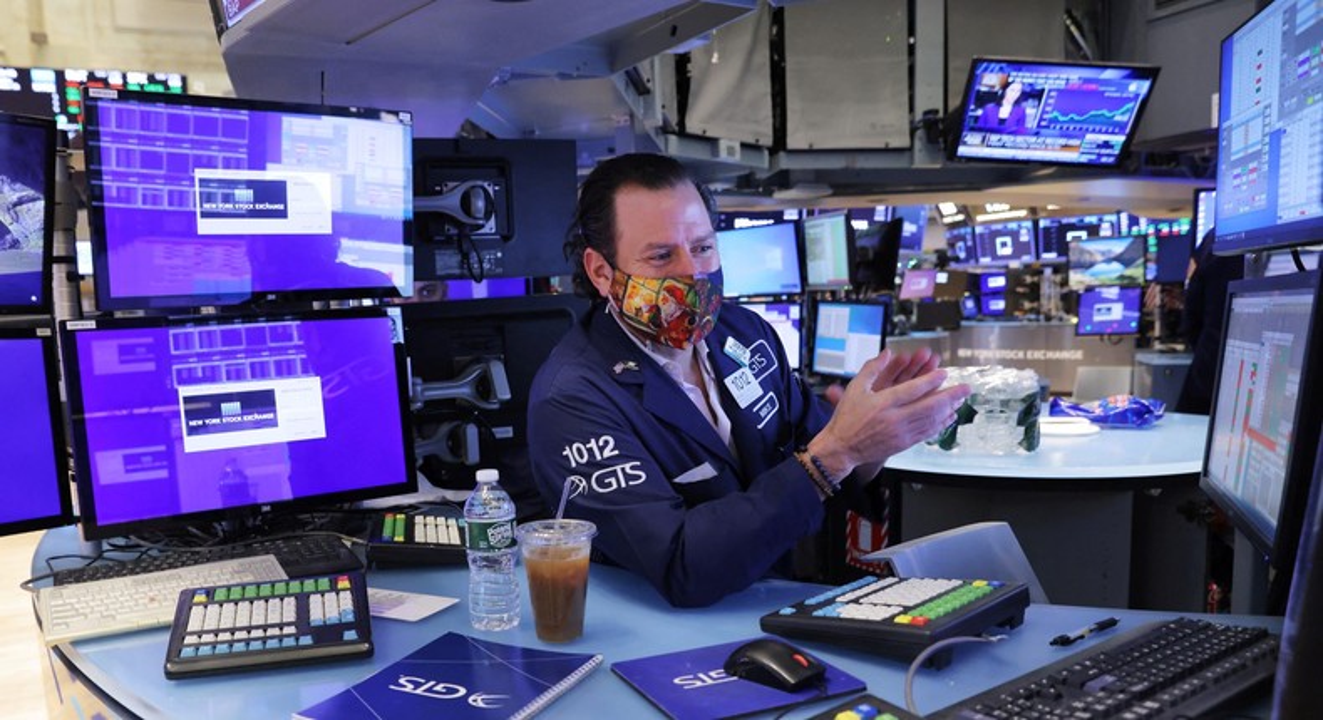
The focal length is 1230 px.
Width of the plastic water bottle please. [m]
0.05 metres

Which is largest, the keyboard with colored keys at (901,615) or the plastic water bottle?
the keyboard with colored keys

